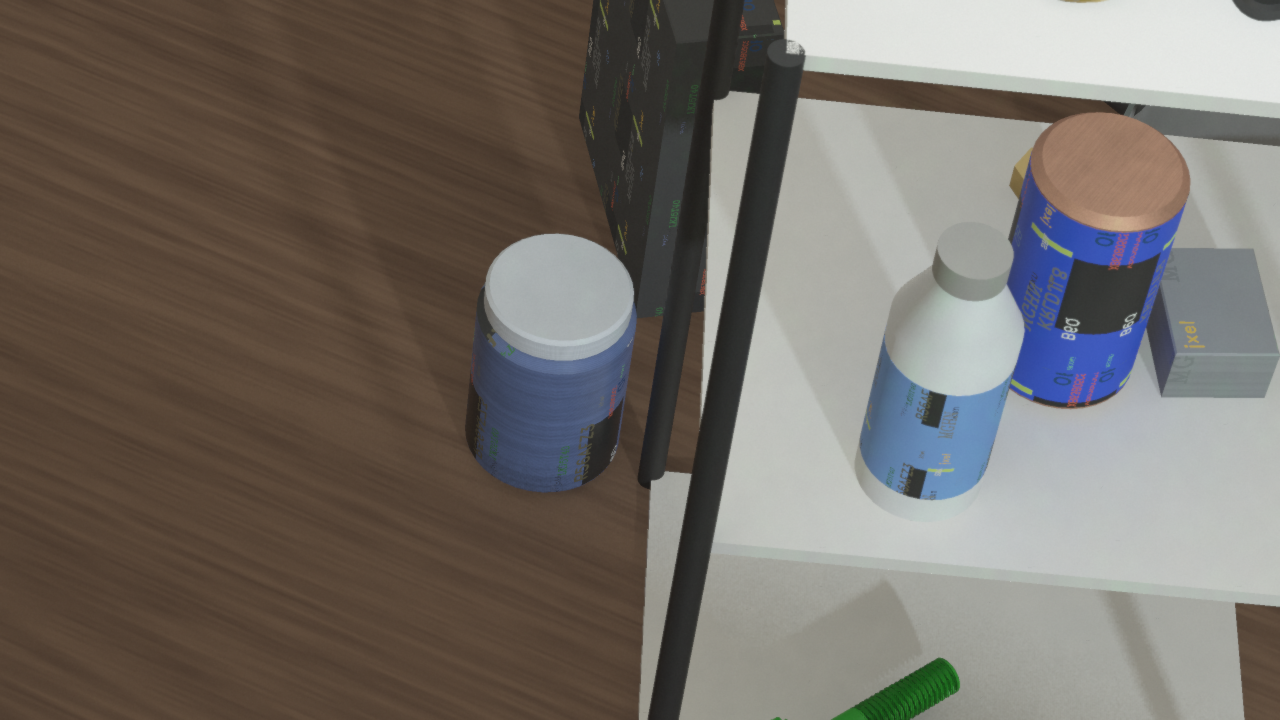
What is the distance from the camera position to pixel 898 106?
201.8 centimetres

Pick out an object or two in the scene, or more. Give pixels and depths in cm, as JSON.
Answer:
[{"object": "bolt", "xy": [907, 694], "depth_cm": 170.5}, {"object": "jar", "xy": [550, 363], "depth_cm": 173.2}]

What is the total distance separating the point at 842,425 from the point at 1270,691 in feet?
1.31

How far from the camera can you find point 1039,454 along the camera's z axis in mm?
1485

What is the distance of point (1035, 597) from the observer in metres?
1.79

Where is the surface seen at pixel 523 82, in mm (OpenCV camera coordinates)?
(-66, -158, 2001)

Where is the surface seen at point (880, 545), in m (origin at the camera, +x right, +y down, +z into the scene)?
(0.099, 0.076, 1.445)

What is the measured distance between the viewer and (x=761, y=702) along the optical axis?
1733mm

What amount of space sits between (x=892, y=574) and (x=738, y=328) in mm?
492

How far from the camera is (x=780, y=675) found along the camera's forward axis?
1745 millimetres

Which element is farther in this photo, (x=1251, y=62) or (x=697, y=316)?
(x=697, y=316)

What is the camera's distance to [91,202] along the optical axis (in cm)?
191.0

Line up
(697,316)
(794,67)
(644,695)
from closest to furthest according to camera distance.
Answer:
1. (794,67)
2. (644,695)
3. (697,316)

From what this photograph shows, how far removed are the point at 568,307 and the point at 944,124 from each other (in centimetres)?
23.3

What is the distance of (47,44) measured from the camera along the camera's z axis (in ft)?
6.50

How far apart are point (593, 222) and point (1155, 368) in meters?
0.49

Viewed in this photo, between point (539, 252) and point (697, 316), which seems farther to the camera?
point (697, 316)

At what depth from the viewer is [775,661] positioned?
175.0 cm
